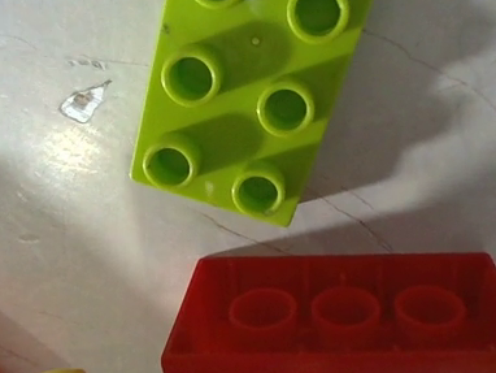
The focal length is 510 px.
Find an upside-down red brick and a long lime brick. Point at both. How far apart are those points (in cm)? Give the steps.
Upside-down red brick: at (352, 337), depth ≈ 9.0 cm
Long lime brick: at (265, 47), depth ≈ 8.2 cm
Gap in the image plane ≈ 5.1 cm
Depth gap = 9.0 − 8.2 = 0.8 cm
Total distance = √(gap in the image plane² + depth gap²) = √(5.1² + 0.8²) = 5.2 cm
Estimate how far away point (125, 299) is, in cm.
11.9
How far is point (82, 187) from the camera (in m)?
0.106
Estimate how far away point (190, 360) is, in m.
0.086
